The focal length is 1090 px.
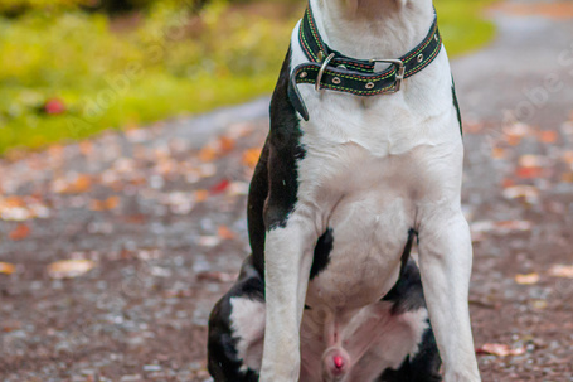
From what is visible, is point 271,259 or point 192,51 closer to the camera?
point 271,259

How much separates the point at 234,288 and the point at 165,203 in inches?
182

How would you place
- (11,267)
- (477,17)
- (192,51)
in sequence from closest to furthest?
(11,267), (192,51), (477,17)

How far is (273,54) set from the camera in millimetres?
15602

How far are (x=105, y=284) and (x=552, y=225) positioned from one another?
110 inches

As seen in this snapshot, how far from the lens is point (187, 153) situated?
397 inches

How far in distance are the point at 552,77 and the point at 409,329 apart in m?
12.6

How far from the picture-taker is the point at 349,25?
3166 millimetres

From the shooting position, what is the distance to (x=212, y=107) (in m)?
13.0

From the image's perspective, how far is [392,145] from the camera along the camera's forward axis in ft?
10.1

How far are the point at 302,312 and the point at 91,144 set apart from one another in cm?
756

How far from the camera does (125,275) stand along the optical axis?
6150 mm

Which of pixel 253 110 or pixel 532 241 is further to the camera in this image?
pixel 253 110

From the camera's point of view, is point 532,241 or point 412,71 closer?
point 412,71

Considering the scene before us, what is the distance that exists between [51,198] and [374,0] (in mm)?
5570

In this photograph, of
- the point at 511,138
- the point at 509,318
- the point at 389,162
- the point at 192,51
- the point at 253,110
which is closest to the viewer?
the point at 389,162

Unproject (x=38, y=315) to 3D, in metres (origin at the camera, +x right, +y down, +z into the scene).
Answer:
(-1.17, 0.59, 5.43)

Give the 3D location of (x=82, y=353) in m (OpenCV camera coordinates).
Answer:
(-0.85, 0.68, 4.77)

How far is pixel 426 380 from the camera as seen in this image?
3548 millimetres

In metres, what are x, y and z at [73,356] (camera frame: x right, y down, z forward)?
(-0.88, 0.68, 4.74)

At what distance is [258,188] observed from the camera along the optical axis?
3441mm

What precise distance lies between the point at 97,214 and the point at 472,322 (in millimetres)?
3592

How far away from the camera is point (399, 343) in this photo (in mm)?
3541
